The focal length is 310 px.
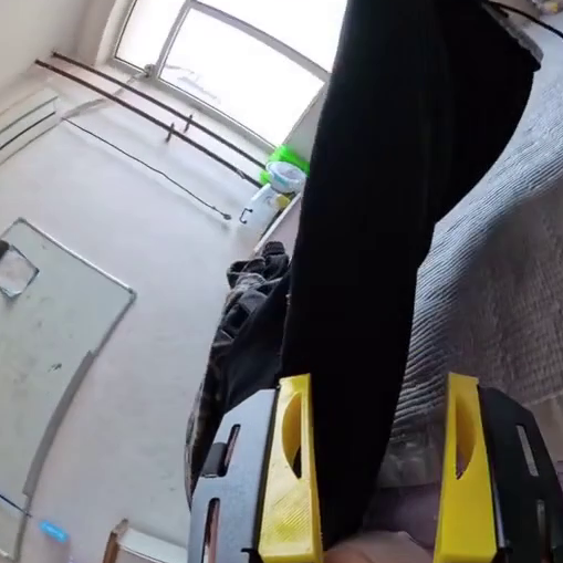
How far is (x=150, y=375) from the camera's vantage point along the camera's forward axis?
4.413 ft

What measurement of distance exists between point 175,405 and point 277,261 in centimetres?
95.6

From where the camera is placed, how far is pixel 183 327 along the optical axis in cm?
153.2

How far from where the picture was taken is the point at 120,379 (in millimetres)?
1280

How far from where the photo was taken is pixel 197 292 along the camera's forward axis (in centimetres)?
167.2

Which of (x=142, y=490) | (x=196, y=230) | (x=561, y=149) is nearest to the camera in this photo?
(x=561, y=149)

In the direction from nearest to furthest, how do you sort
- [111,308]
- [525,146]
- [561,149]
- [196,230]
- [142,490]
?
[561,149] < [525,146] < [142,490] < [111,308] < [196,230]

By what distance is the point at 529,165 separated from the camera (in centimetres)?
30.3

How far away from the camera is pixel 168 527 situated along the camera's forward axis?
999 millimetres

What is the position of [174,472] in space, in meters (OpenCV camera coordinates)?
(-0.505, 0.745, 1.140)

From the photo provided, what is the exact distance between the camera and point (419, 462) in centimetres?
18.2

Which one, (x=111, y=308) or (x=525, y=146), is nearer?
(x=525, y=146)

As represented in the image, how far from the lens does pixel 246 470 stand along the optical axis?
76 millimetres

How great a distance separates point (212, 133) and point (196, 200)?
644 mm

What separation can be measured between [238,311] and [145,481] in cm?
109.7

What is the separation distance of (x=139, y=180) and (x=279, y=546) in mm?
2189

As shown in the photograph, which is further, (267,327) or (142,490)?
(142,490)

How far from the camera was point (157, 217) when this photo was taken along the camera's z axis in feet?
6.00

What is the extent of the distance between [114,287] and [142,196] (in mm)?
640

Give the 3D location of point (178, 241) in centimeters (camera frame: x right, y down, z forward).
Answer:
(-58.5, -23.9, 179.7)

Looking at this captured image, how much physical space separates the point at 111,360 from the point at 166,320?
327mm

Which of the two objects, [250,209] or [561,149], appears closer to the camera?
[561,149]

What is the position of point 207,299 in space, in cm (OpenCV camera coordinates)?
(-39.1, 8.0, 167.1)
